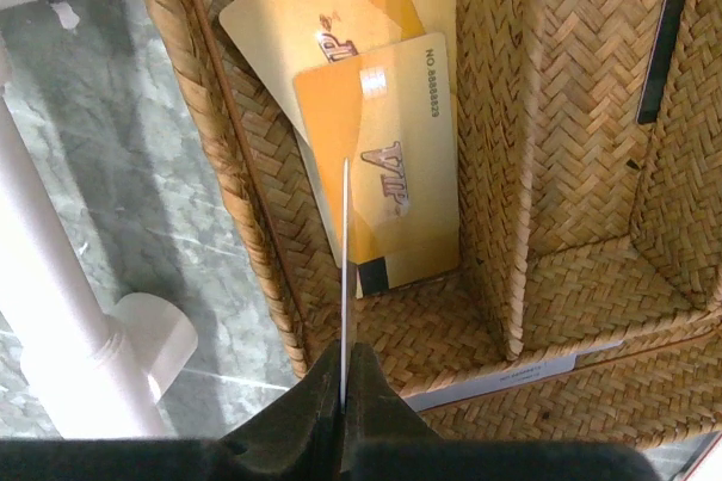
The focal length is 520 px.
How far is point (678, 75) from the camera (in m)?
0.196
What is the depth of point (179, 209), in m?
0.201
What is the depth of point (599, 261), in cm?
24.1
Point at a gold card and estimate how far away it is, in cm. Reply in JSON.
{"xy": [372, 98], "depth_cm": 18.1}
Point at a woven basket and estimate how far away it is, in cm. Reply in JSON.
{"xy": [664, 235], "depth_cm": 22.5}
